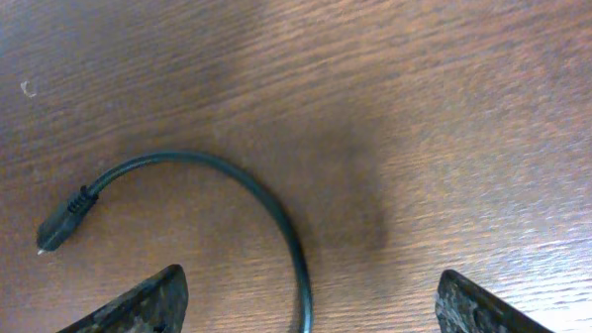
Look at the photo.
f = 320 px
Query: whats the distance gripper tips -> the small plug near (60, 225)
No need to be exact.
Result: Approximately 6 inches.
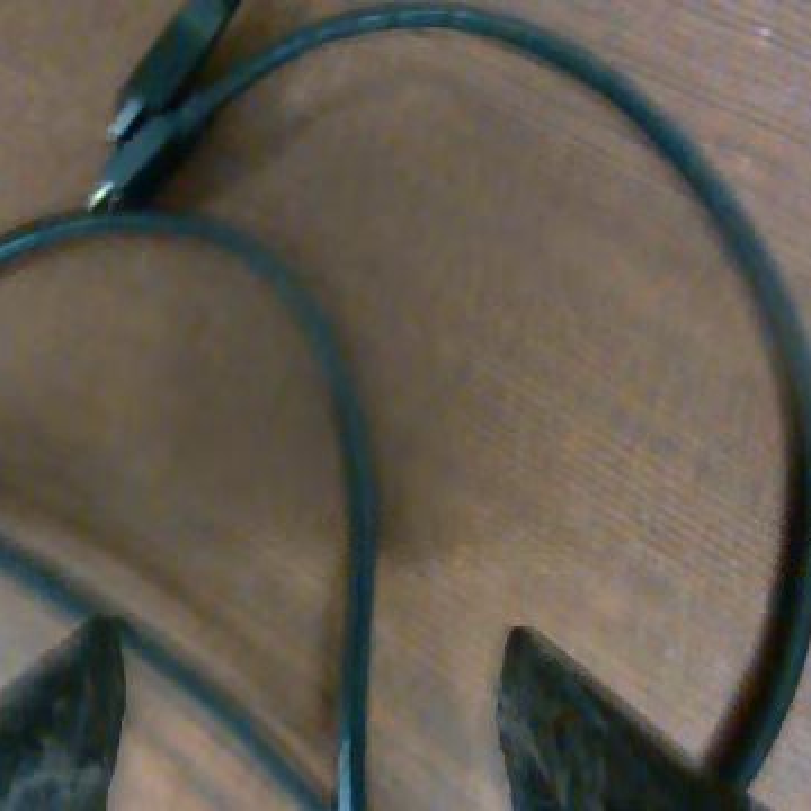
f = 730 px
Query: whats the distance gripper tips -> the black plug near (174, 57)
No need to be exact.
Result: Approximately 5 inches.
